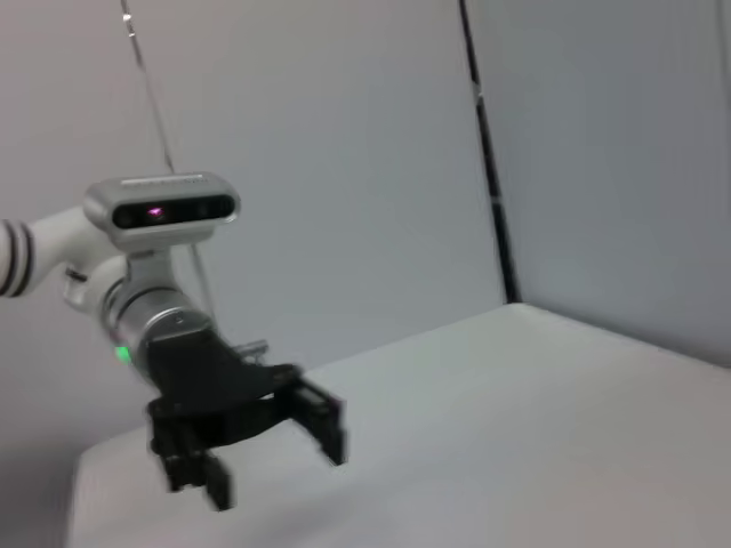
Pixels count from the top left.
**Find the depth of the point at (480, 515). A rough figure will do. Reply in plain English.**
Measured from the camera, the point at (480, 515) is 0.51 meters away.

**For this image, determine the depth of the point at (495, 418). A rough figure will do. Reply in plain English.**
The z-distance from the camera to the point at (495, 418) is 0.66 meters.

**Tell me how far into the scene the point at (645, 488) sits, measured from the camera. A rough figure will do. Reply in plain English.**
From where the picture was taken, the point at (645, 488) is about 0.50 meters away.

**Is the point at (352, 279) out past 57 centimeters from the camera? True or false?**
true

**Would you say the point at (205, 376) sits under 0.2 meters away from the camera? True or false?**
false

